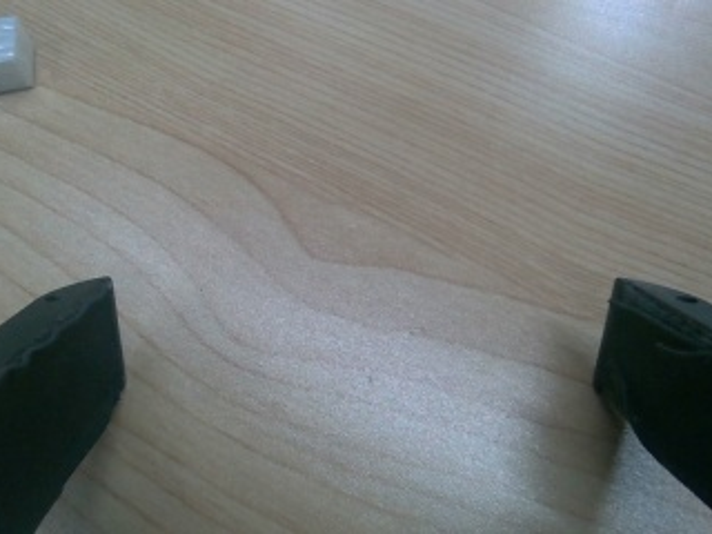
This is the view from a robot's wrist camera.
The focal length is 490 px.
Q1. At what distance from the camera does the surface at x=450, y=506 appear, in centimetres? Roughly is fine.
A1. 9 cm.

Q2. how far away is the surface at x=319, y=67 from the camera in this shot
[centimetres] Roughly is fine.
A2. 14 cm.

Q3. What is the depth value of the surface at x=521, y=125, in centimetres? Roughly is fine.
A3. 13 cm.

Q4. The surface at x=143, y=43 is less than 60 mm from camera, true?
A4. No.

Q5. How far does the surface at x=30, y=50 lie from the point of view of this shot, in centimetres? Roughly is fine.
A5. 13 cm.

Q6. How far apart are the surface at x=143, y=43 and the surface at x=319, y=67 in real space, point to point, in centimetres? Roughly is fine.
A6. 5 cm.

